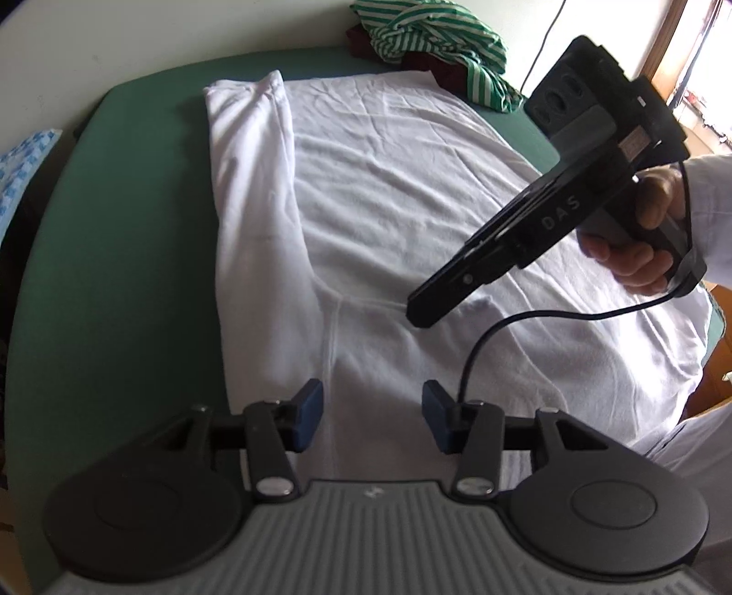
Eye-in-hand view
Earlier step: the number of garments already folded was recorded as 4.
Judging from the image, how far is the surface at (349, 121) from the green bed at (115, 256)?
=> around 27.9 centimetres
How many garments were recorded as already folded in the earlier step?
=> The earlier step recorded 4 garments as already folded.
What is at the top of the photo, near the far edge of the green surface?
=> A crumpled green-and-white striped cloth
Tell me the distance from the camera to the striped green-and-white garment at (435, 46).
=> around 43.9 centimetres
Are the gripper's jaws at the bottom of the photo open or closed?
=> The gripper's jaws are open.
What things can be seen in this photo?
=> White cloth, striped cloth, green surface, handheld black device, gripper, hand
